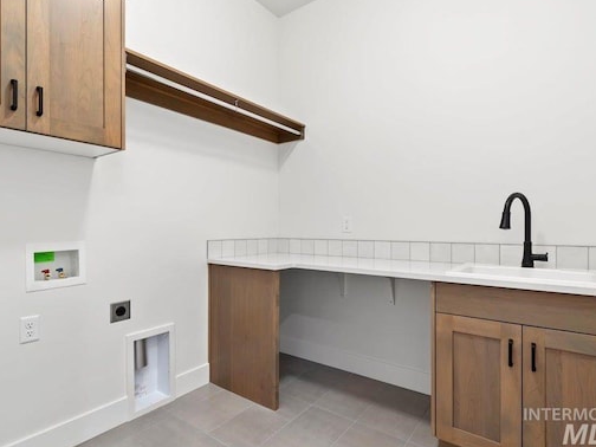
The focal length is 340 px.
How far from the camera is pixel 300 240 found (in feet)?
9.00

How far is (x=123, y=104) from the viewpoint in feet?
4.90

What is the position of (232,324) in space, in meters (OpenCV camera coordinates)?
(-0.42, 0.65, 2.15)

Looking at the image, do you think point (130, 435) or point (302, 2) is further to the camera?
point (302, 2)

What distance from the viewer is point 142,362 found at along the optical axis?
1.99m

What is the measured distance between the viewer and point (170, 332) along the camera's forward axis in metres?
2.04

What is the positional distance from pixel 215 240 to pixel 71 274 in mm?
896

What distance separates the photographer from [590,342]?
124 centimetres

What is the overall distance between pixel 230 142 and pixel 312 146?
25.5 inches

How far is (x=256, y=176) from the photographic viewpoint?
269cm

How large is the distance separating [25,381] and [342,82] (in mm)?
2553

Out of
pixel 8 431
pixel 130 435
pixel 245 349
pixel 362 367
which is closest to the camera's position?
pixel 8 431

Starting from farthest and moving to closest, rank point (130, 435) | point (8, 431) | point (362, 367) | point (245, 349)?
point (362, 367), point (245, 349), point (130, 435), point (8, 431)

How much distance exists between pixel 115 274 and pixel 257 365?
958mm

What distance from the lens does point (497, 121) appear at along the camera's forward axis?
1.94m

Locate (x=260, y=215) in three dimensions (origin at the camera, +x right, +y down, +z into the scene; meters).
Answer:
(-0.30, -0.06, 2.72)

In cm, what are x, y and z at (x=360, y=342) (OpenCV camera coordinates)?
(45, 86, 246)

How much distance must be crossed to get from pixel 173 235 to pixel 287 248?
1.03 metres

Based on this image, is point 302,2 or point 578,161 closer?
point 578,161

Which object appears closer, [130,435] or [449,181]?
[130,435]

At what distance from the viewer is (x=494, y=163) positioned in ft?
6.38

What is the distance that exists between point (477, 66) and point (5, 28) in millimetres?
2228

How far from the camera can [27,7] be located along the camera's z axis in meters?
1.21
